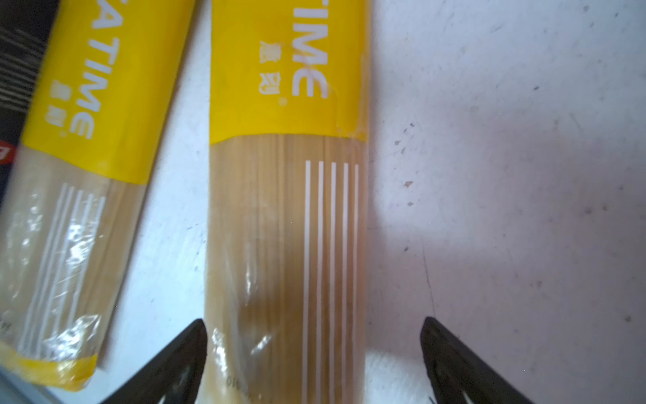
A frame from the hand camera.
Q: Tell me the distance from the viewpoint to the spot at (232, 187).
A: approx. 101 mm
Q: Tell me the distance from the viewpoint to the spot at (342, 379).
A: approx. 97 mm
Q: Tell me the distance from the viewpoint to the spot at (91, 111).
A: approx. 123 mm
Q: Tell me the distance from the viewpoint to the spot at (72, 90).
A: approx. 124 mm
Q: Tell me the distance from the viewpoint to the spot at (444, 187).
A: approx. 111 mm
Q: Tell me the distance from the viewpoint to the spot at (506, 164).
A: approx. 106 mm
